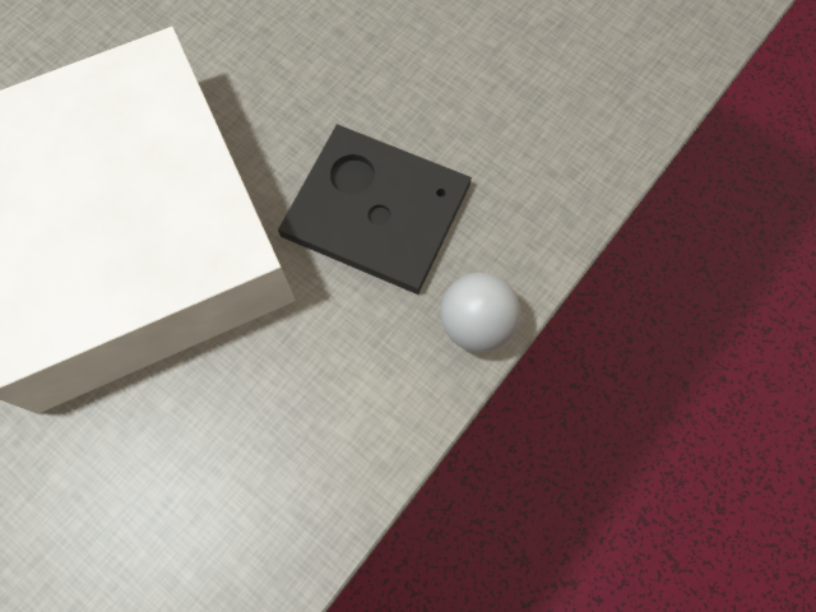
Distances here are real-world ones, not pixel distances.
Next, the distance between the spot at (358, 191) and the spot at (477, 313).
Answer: 182 mm
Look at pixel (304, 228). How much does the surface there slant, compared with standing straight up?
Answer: 90°
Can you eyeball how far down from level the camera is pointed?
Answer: 71°
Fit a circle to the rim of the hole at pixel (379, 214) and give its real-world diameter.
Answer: 21 mm
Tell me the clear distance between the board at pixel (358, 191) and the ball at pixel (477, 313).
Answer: 28 mm
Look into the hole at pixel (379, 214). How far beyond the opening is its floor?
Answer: 6 mm
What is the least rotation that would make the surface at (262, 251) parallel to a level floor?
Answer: 0°
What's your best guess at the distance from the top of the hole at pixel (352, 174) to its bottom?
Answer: 11 mm
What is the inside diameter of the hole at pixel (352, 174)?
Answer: 42 mm
